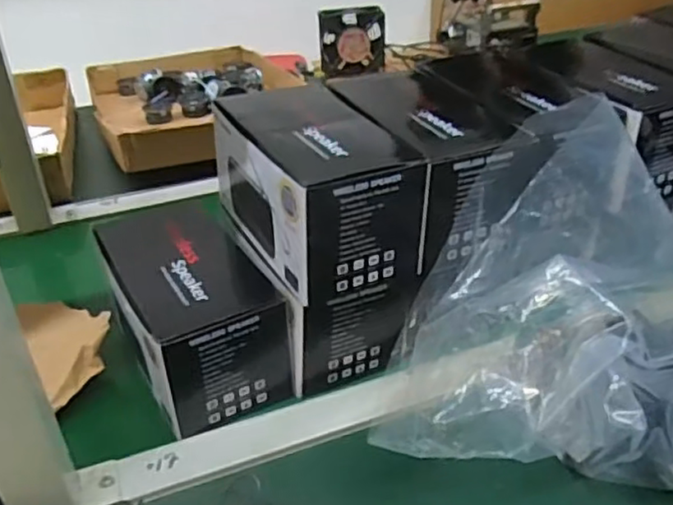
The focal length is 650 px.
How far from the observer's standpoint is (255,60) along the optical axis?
1331mm

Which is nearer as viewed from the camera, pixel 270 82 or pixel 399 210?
pixel 399 210

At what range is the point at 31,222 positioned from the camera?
80.6 centimetres

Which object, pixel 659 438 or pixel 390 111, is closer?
pixel 659 438

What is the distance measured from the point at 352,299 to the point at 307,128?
0.144 m

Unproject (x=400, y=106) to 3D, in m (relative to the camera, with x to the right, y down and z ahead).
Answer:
(0.059, -0.135, 0.601)

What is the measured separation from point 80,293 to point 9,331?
512mm

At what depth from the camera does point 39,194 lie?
0.797 meters

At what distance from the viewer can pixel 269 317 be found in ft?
1.831

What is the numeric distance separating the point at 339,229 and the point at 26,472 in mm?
260

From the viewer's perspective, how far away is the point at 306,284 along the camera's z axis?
1.601ft

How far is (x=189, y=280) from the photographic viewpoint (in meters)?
0.523

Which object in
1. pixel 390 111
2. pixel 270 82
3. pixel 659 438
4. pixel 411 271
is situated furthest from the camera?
pixel 270 82

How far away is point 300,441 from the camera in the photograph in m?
0.479

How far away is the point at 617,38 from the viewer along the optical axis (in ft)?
2.967

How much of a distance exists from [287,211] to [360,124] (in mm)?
114

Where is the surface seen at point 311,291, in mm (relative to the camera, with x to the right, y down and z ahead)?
(-19, 29, 489)

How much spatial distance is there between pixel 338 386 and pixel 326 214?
0.168 metres

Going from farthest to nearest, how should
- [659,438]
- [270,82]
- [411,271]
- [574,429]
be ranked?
1. [270,82]
2. [411,271]
3. [574,429]
4. [659,438]

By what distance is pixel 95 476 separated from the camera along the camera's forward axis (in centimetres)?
47.9

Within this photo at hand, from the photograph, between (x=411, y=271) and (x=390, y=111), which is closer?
(x=411, y=271)

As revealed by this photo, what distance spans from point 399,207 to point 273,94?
0.195 meters

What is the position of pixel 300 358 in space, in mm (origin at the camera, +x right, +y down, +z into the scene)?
(-30, 87, 532)
